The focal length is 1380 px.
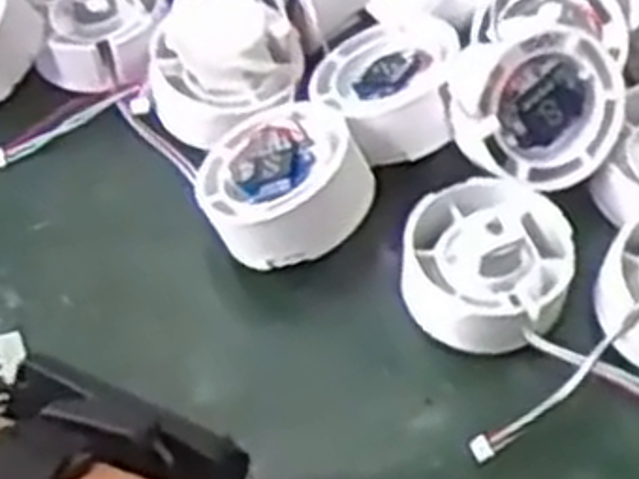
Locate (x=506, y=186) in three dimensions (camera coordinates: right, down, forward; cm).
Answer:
(6.2, -1.8, 45.9)

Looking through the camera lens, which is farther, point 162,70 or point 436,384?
point 162,70

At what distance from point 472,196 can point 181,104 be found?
11.1 cm

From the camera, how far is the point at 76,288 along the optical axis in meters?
0.463

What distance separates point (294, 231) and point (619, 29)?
140 mm

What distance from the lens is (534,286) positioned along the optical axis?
44.8 centimetres

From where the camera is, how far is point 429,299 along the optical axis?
1.463 feet

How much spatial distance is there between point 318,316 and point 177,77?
100 millimetres

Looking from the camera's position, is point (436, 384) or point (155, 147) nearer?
point (436, 384)

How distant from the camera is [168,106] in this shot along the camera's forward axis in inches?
19.47

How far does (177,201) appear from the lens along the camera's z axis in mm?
485

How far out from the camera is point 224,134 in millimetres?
476

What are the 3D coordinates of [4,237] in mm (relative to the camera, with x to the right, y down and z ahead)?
(-108, -1, 473)

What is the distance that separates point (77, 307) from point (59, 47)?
10.1 centimetres

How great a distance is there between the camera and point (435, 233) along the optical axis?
45.9cm

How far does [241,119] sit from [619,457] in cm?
16.9

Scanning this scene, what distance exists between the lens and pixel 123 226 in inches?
18.89

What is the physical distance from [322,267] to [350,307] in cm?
1.8

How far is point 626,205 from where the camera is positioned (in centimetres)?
45.9

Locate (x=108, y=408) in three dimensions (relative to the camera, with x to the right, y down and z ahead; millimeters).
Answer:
(-60, 48, 393)
